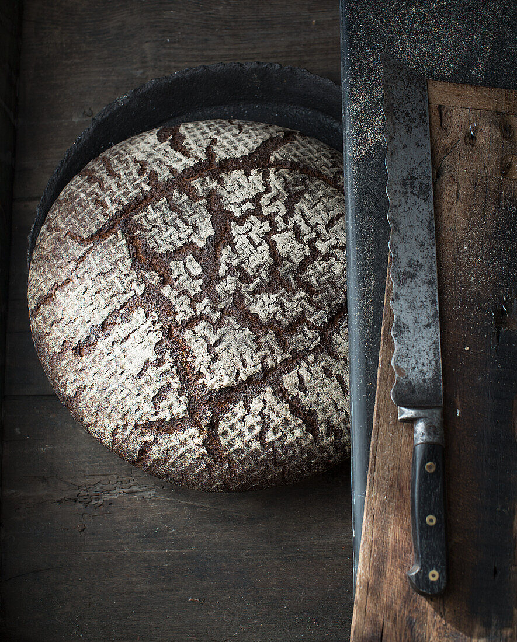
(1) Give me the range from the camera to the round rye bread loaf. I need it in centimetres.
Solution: Along the camera's viewing axis, the round rye bread loaf is 47.8 cm out.
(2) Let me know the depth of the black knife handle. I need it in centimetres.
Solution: In camera coordinates, the black knife handle has a depth of 39.7 cm.
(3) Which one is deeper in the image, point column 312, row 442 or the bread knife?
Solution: Seen from the camera, of the bread knife and point column 312, row 442 the further one is point column 312, row 442.
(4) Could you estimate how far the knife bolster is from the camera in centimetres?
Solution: The knife bolster sits 40.7 cm from the camera.
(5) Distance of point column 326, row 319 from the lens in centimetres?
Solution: The camera depth at point column 326, row 319 is 48.8 cm.
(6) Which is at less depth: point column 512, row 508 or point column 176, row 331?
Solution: Depth-wise, of point column 512, row 508 and point column 176, row 331, the nearer is point column 512, row 508.
